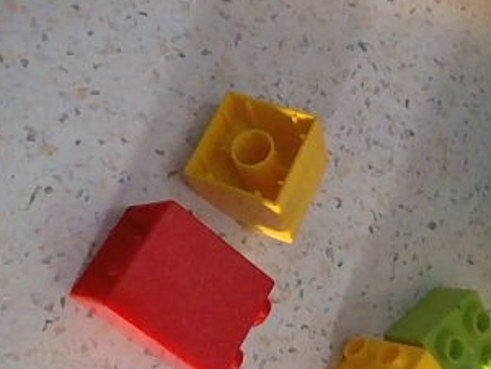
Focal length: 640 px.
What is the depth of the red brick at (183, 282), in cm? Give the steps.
Actual span ~ 3.1 cm
Edges: (149, 338), (214, 233)
Span in pixels = sqrt((214 - 149)**2 + (338 - 233)**2) = 123 px
Depth = focal length * actual span / span in pixels = 640 * 3.1 / 123 = 16.1 cm
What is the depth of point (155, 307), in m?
0.157
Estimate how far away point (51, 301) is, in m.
0.176
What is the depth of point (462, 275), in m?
0.251
